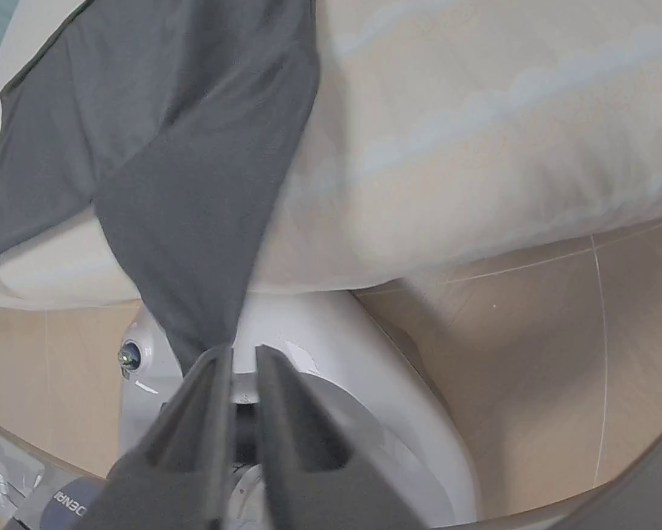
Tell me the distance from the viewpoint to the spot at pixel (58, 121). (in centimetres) 25.9cm
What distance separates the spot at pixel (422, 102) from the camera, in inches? 5.9in
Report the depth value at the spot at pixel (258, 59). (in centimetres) 17.3cm
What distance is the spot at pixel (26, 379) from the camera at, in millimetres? 927mm
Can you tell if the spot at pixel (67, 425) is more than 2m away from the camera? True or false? false
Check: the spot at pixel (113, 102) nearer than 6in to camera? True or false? false
